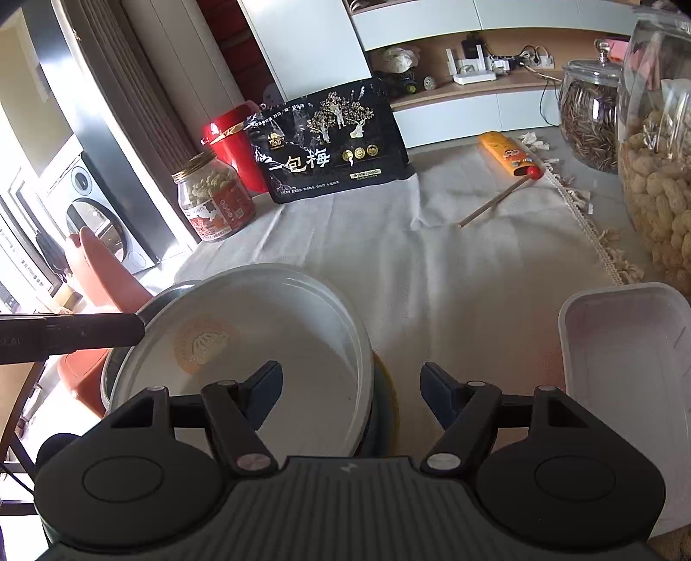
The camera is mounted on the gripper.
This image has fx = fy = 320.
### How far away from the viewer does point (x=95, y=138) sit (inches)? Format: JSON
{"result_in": 42.5}

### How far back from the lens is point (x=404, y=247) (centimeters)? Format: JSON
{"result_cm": 35.0}

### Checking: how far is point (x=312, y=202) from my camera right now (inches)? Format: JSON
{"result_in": 19.9}

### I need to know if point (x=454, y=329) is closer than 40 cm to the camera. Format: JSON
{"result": true}

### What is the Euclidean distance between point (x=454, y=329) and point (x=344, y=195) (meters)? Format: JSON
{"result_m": 0.307}

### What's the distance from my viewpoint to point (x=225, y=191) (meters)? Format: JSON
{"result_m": 0.493}

